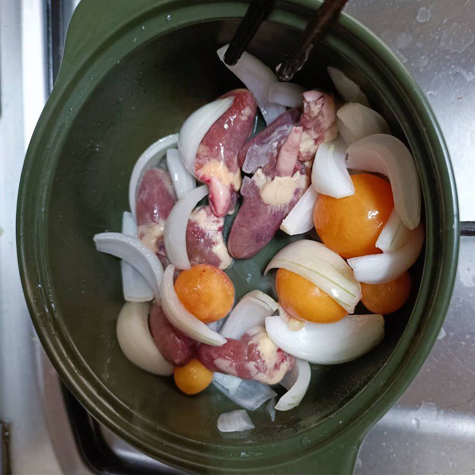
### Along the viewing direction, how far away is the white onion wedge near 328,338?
266 millimeters

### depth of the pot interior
282 millimeters

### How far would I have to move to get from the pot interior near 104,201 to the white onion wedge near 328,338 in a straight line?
113 millimeters

